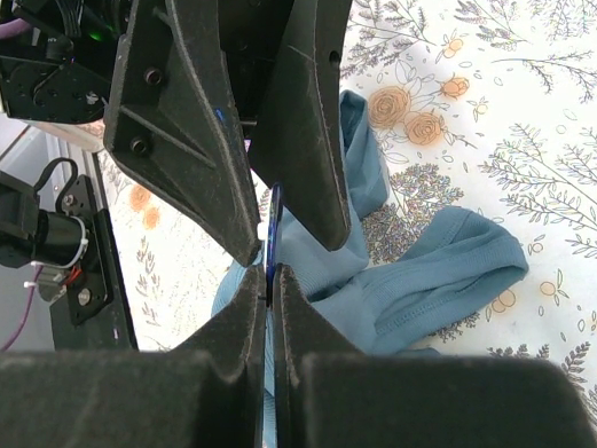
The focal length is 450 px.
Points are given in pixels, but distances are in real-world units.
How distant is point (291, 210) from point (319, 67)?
6.0 centimetres

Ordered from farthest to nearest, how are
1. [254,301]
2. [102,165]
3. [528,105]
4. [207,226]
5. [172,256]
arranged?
[102,165] → [172,256] → [528,105] → [207,226] → [254,301]

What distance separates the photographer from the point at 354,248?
1.043 feet

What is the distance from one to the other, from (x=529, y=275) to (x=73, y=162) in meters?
0.541

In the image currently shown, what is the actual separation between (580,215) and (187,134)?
25.1 centimetres

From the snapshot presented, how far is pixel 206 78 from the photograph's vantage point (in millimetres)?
148

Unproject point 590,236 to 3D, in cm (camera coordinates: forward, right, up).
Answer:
(28.3, 17.9, -0.8)

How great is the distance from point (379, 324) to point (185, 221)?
25.3 centimetres

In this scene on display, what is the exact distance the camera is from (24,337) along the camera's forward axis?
57.8cm

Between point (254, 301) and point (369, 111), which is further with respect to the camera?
point (369, 111)

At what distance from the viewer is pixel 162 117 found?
0.566ft

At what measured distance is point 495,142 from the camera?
32.7 centimetres

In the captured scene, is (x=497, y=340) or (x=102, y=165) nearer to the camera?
(x=497, y=340)

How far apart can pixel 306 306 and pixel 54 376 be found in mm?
76

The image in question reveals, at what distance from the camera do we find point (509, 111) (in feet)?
1.077

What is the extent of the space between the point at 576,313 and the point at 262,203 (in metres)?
0.258

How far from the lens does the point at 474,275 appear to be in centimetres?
29.0

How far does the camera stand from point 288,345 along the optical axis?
0.272ft

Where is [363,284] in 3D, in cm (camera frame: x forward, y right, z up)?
(30.0, 4.3, -4.0)

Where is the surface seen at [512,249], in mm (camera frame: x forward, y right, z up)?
(279, 130, -15)

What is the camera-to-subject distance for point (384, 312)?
30.0 cm

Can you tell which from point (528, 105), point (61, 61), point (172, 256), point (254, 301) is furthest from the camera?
point (172, 256)
